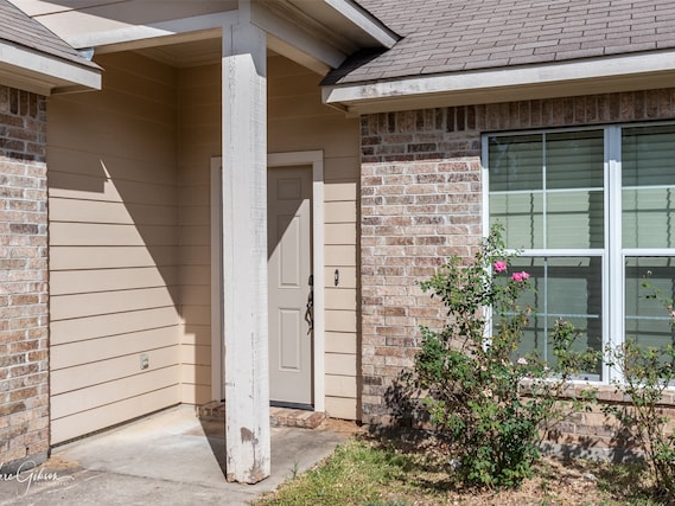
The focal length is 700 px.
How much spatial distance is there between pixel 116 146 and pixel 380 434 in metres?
3.27

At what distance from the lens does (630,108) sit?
4919mm

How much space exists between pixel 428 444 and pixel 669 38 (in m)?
3.33

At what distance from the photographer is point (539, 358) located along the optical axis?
5209 millimetres

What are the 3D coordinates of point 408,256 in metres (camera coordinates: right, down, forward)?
(0.57, 0.03, 5.60)

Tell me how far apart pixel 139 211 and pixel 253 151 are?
85.0 inches

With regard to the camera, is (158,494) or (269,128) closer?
(158,494)

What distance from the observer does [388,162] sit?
568 cm

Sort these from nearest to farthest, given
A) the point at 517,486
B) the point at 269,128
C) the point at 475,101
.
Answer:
the point at 517,486 < the point at 475,101 < the point at 269,128

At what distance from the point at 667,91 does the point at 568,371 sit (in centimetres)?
206

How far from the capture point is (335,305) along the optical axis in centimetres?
612

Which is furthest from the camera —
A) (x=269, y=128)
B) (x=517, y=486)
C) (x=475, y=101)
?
(x=269, y=128)

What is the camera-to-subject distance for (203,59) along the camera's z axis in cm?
656

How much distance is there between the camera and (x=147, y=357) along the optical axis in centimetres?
632

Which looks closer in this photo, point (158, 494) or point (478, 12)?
point (158, 494)

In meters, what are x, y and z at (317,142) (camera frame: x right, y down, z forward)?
(-0.18, -0.97, 6.19)

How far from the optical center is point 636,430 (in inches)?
194

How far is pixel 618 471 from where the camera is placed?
4.78m

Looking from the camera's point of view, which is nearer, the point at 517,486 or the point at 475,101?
the point at 517,486

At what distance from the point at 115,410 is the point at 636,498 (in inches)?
159

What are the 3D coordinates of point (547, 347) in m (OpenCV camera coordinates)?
(1.56, 0.70, 5.23)

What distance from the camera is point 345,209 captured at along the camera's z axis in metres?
6.07

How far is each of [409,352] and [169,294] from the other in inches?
95.1
